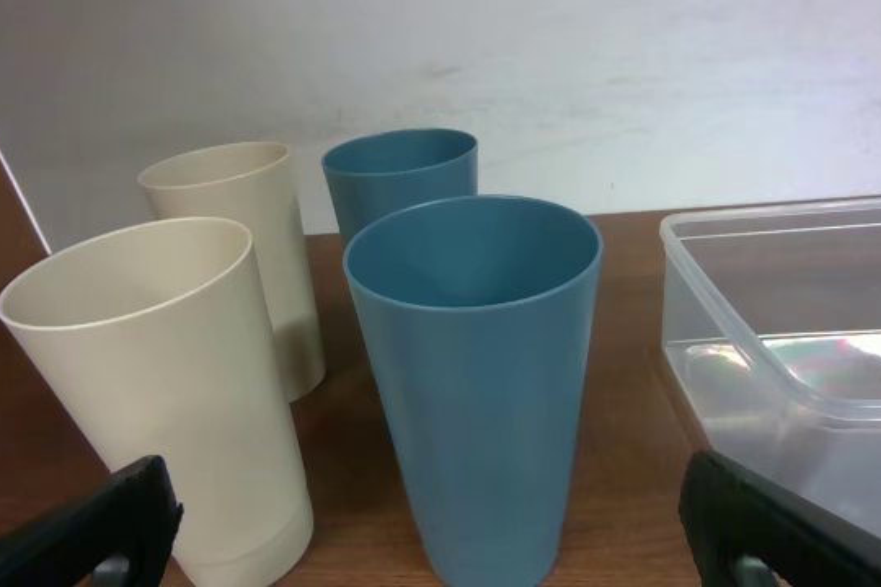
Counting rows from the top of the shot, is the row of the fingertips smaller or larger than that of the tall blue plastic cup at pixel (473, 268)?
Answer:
larger
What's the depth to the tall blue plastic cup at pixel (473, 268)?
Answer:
24.0 cm
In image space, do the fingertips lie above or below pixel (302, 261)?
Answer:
below
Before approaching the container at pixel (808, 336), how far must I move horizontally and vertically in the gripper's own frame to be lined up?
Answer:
26.9 cm to the right and 12.1 cm down
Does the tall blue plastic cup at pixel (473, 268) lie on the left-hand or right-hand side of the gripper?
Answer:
right
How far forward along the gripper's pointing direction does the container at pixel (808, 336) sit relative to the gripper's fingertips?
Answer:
25.6 cm
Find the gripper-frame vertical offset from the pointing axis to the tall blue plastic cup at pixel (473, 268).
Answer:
2.3 cm down
